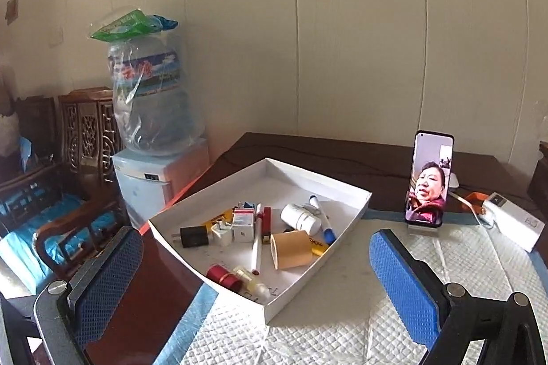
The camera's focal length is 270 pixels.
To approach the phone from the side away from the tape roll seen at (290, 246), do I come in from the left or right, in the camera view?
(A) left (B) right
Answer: B
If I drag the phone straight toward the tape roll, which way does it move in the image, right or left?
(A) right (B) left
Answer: B
